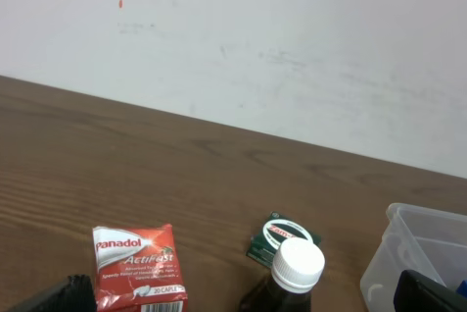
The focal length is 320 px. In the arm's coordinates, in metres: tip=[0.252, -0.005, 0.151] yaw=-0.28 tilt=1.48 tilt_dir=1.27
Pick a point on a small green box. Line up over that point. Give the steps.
Small green box: pixel (281, 229)
Spot straight below the gripper: below the image
Gap right in the image ≈ 0.084 m
Gap up in the image ≈ 0.204 m
Image right, in the arm's axes = (cos(yaw), sin(yaw)) = (cos(-0.28), sin(-0.28)) = (0.961, -0.276)
Image up, in the arm's axes = (-sin(yaw), cos(yaw)) = (0.276, 0.961)
Move = gap right * image right + gap up * image up = 0.084 * (0.961, -0.276) + 0.204 * (0.276, 0.961) = (0.137, 0.173) m
New position = tip + move = (0.252, -0.005) + (0.137, 0.173) = (0.389, 0.168) m
Distance to move = sqrt(0.137^2 + 0.173^2) = 0.221 m
Lined up before the move (within 0.02 m)? 0.221 >= 0.02, so no
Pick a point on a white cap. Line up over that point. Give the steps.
White cap: pixel (299, 258)
Spot straight below the gripper: below the image
Gap right in the image ≈ 0.053 m
Gap up in the image ≈ 0.077 m
Image right, in the arm's axes = (cos(yaw), sin(yaw)) = (cos(-0.28), sin(-0.28)) = (0.961, -0.276)
Image up, in the arm's axes = (-sin(yaw), cos(yaw)) = (0.276, 0.961)
Move = gap right * image right + gap up * image up = 0.053 * (0.961, -0.276) + 0.077 * (0.276, 0.961) = (0.072, 0.059) m
New position = tip + move = (0.252, -0.005) + (0.072, 0.059) = (0.324, 0.054) m
Distance to move = sqrt(0.072^2 + 0.059^2) = 0.093 m
Lined up before the move (within 0.02 m)? 0.093 >= 0.02, so no
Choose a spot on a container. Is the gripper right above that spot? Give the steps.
Container: pixel (455, 247)
Spot straight below the gripper: below the image
Gap right in the image ≈ 0.246 m
Gap up in the image ≈ 0.168 m
Image right, in the arm's axes = (cos(yaw), sin(yaw)) = (cos(-0.28), sin(-0.28)) = (0.961, -0.276)
Image up, in the arm's axes = (-sin(yaw), cos(yaw)) = (0.276, 0.961)
Move = gap right * image right + gap up * image up = 0.246 * (0.961, -0.276) + 0.168 * (0.276, 0.961) = (0.283, 0.094) m
New position = tip + move = (0.252, -0.005) + (0.283, 0.094) = (0.535, 0.089) m
Distance to move = sqrt(0.283^2 + 0.094^2) = 0.298 m
Lined up (within 0.02 m)? 0.298 >= 0.02, so no
